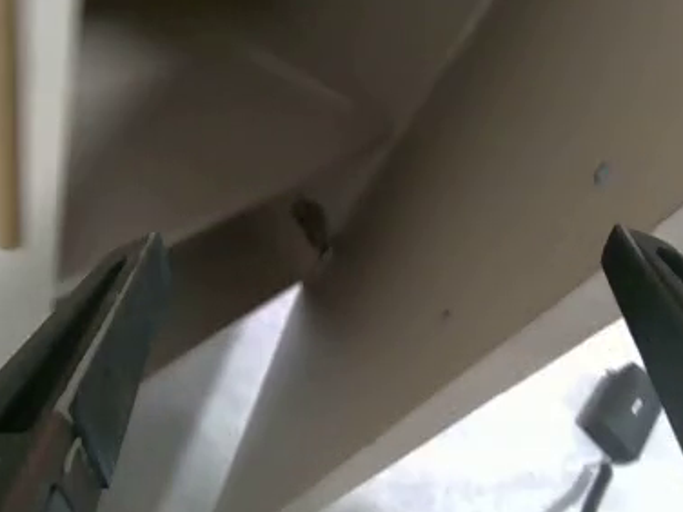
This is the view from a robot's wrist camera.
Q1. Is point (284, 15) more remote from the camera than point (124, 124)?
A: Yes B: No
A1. A: Yes

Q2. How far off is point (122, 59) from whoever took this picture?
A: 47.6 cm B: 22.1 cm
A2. A: 47.6 cm

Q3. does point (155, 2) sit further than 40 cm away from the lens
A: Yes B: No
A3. A: Yes

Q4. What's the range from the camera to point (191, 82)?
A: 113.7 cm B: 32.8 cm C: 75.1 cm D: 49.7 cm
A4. D: 49.7 cm

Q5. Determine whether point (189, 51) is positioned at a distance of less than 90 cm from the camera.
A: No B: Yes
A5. B: Yes

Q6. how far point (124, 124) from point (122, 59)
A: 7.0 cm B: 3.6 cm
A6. A: 7.0 cm

